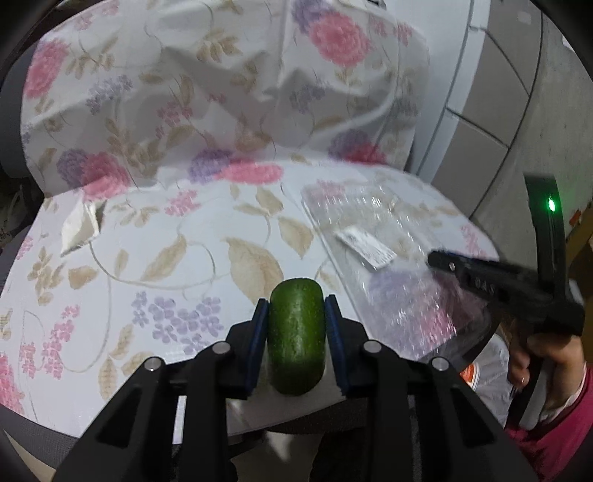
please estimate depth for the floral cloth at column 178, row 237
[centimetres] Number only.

19.6

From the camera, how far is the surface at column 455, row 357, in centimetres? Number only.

15.8

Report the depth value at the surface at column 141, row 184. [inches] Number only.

11.2

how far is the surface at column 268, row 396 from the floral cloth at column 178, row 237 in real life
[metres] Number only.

0.159

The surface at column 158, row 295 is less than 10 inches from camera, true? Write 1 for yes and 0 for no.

1

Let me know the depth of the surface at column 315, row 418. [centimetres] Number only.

11.9

